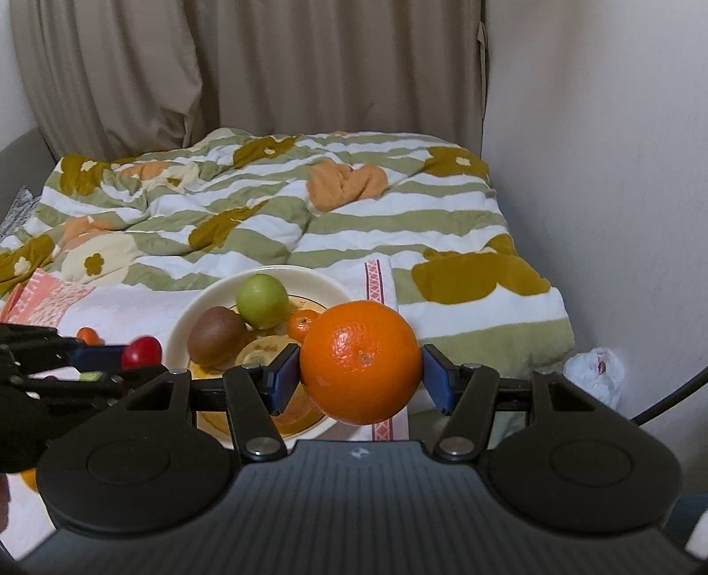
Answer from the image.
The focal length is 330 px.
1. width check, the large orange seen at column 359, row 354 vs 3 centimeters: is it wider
Yes
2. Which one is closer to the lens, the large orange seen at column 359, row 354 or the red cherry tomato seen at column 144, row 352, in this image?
large orange
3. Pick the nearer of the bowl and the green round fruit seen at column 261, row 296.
green round fruit
